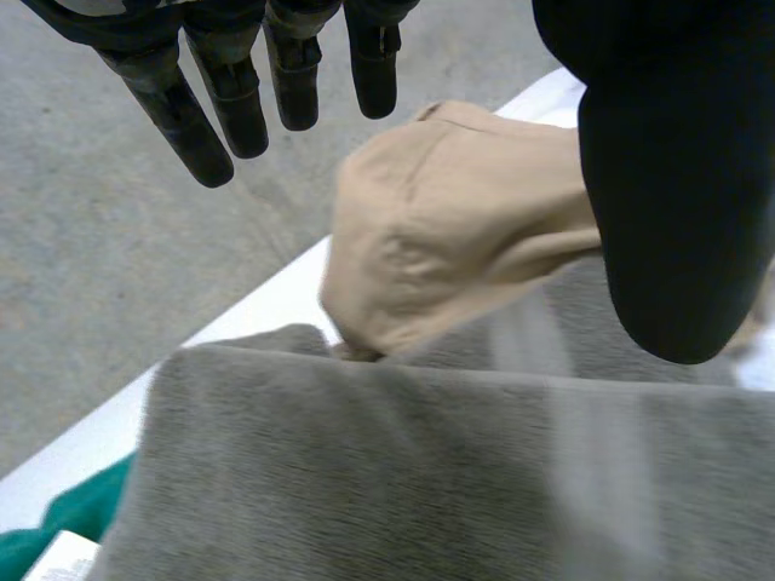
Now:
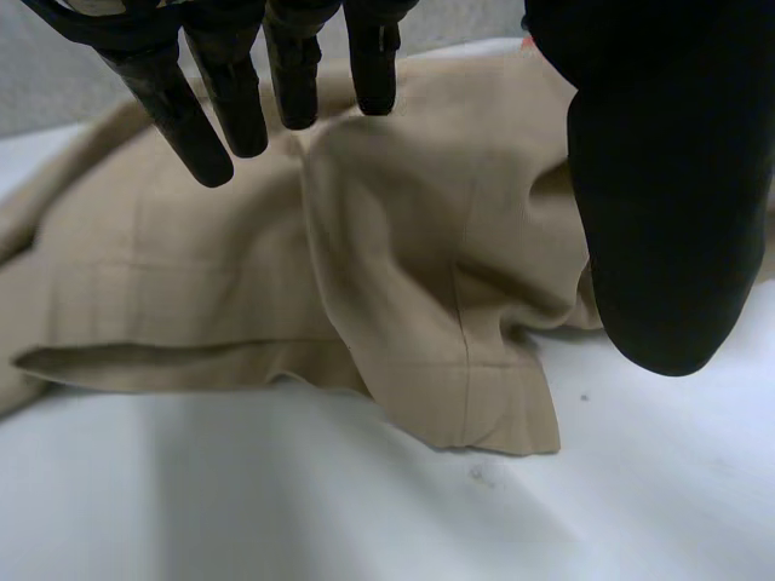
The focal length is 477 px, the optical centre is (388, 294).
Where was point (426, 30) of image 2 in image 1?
[483, 94]
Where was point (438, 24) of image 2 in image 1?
[496, 86]
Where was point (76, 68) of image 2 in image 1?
[228, 260]
